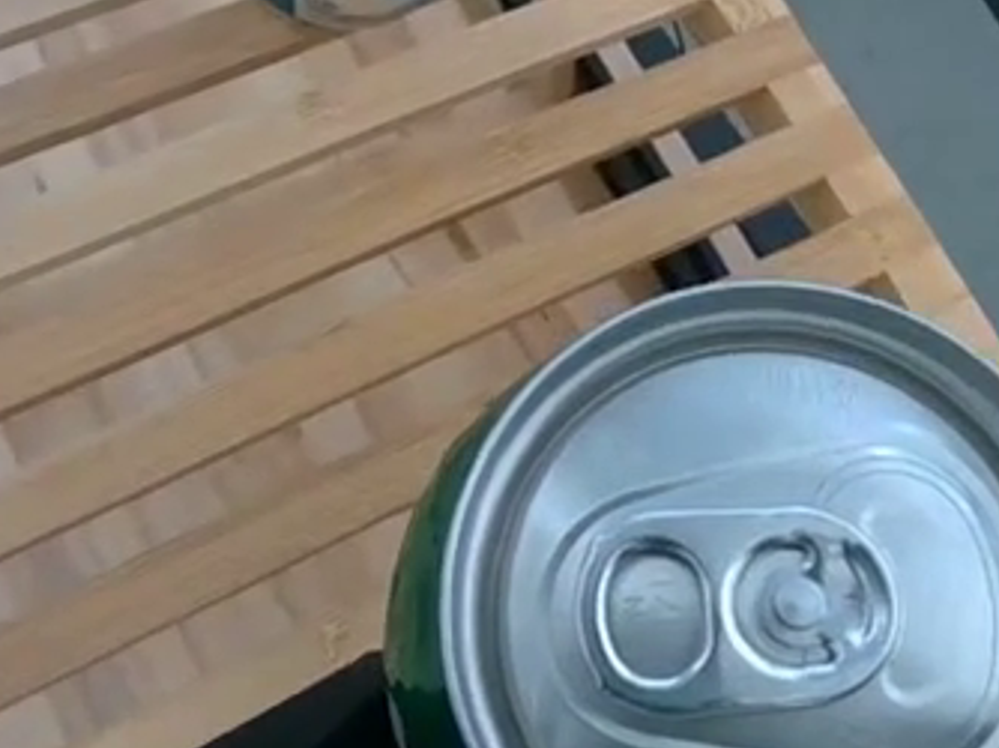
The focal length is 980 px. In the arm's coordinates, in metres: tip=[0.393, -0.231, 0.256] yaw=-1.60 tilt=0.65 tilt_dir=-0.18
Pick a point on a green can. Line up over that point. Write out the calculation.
Green can: pixel (764, 641)
Spot straight below the gripper: (725, 687)
Gap right in the picture ~ -0.003 m
Gap up in the picture ~ 0.000 m
Picture right, in the arm's axes = (cos(yaw), sin(yaw)) = (cos(-1.60), sin(-1.60)) = (-0.029, -1.000)
Picture up, in the arm's axes = (-sin(yaw), cos(yaw)) = (1.000, -0.029)
Move = gap right * picture right + gap up * picture up = -0.003 * (-0.029, -1.000) + 0.000 * (1.000, -0.029) = (0.000, 0.003) m
Goal = tip + move = (0.393, -0.231) + (0.000, 0.003) = (0.393, -0.228) m
Distance to move = sqrt(0.000**2 + 0.003**2) = 0.003 m
Lined up to begin with (within 0.02 m)? 0.003 < 0.02, so yes
